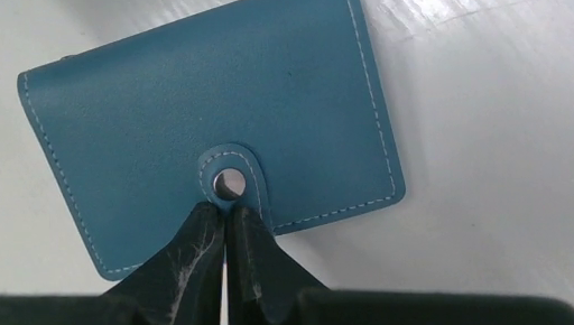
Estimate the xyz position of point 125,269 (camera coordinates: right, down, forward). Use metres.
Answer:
(-0.053, 0.035, 0.154)

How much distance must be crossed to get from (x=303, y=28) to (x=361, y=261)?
0.086m

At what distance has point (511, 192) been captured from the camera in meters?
0.160

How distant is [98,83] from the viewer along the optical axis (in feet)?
0.450

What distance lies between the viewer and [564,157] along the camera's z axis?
0.505 feet

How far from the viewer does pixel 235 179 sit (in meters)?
0.144

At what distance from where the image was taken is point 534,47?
150 mm

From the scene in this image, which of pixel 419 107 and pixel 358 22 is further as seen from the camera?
pixel 419 107

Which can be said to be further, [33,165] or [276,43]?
[33,165]

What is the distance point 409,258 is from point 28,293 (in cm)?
18.1

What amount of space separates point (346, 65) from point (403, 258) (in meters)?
0.072

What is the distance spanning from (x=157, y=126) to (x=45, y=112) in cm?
3.5

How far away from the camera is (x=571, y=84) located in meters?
0.150

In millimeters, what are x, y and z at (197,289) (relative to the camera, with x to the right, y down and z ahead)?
(-15, 21, 80)

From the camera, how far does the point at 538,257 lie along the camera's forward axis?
6.35 inches

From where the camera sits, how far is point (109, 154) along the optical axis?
14.2cm

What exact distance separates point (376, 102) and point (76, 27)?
127 millimetres

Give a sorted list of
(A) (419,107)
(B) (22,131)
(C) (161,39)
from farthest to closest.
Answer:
(B) (22,131) → (A) (419,107) → (C) (161,39)

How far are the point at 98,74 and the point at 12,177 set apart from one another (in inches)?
4.39

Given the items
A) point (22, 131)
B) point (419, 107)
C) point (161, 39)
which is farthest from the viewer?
point (22, 131)

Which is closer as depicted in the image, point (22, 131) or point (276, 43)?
point (276, 43)

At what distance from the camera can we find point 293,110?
143 millimetres

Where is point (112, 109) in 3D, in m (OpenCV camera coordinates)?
(-0.052, -0.016, 0.139)
